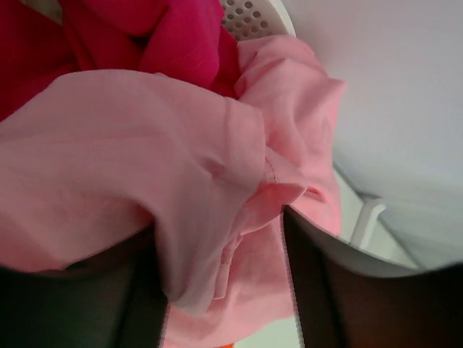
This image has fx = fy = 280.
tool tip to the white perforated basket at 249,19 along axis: 7.7 inches
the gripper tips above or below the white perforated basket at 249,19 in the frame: Below
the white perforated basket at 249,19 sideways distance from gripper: Right by 0.7 inches
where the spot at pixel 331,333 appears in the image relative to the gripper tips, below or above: Below
